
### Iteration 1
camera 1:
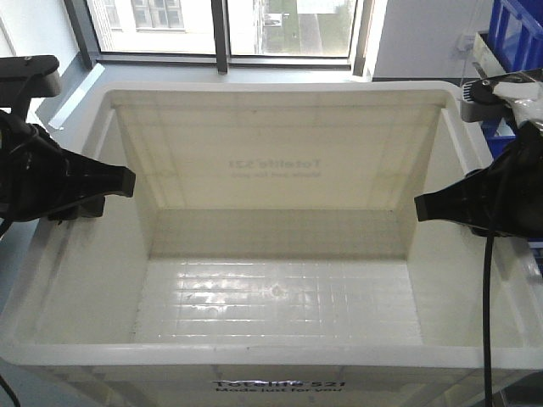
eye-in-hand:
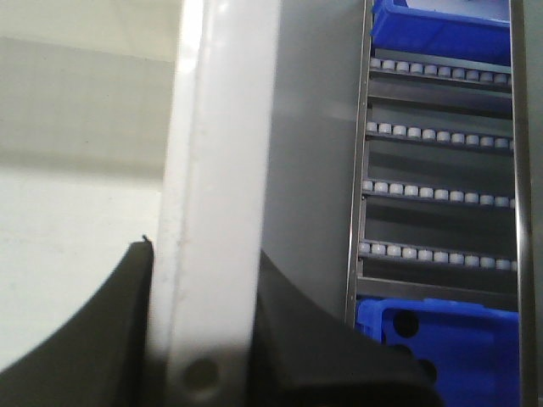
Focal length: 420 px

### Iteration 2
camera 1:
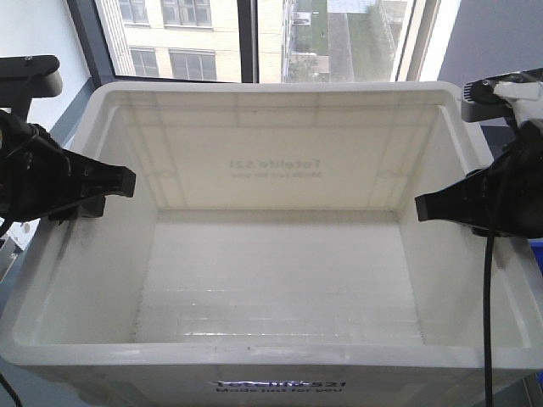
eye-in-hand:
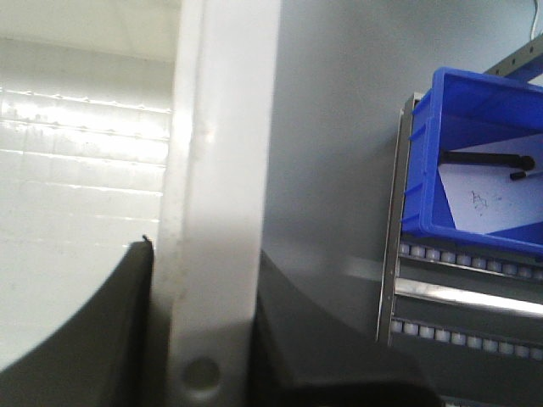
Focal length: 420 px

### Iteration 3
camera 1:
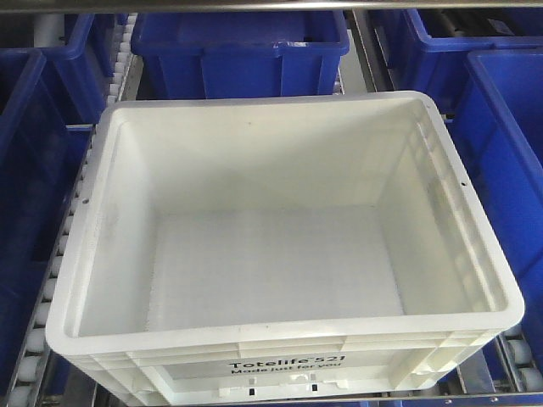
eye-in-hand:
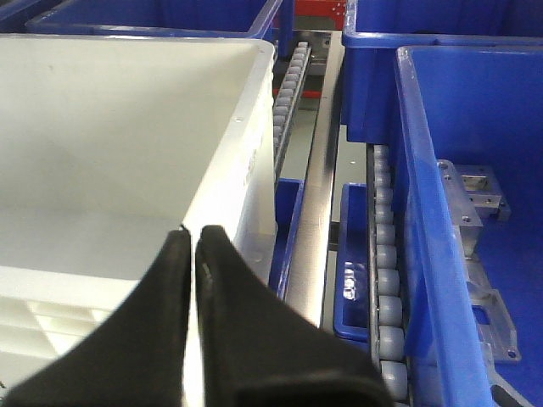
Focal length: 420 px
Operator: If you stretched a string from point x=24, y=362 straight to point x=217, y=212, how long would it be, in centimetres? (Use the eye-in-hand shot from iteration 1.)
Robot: 3.8
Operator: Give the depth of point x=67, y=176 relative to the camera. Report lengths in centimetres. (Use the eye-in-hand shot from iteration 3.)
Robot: 47.4
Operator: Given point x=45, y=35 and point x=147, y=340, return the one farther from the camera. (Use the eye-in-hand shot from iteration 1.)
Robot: point x=45, y=35
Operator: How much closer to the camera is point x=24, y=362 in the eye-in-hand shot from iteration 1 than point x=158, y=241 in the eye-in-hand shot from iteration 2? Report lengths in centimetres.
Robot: 2.7
